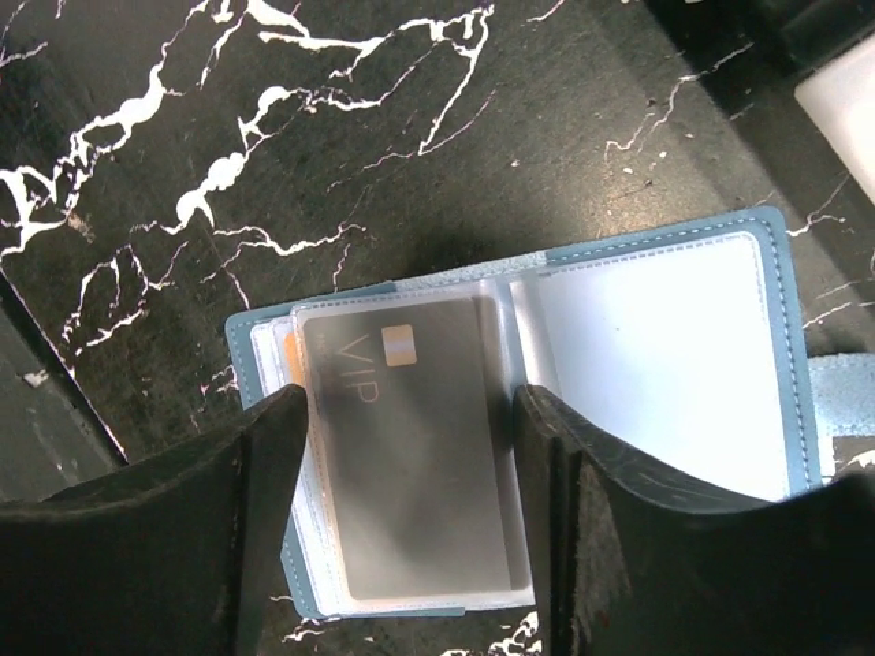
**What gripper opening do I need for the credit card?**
47 mm

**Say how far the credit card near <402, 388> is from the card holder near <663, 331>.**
71 mm

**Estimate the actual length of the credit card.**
82 mm

